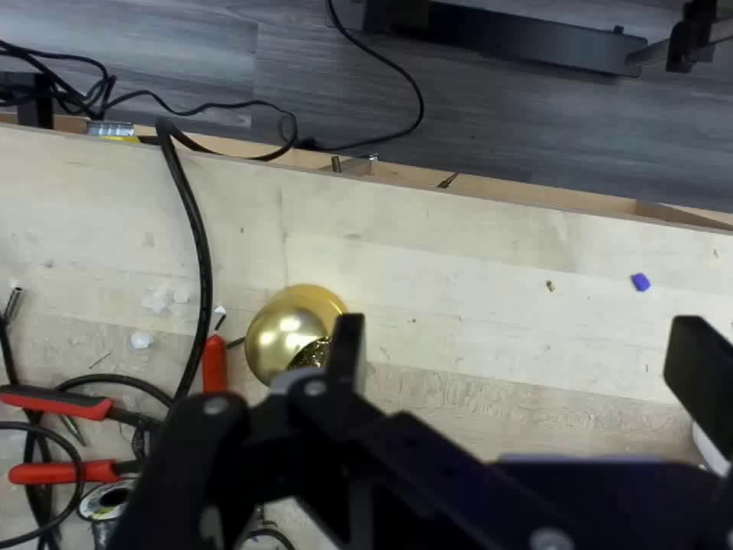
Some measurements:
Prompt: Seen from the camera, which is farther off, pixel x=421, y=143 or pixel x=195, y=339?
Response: pixel x=421, y=143

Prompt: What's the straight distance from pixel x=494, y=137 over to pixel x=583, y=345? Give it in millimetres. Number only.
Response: 940

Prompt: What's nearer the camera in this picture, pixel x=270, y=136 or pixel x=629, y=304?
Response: pixel x=629, y=304

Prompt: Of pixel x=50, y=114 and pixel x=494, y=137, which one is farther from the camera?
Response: pixel x=494, y=137

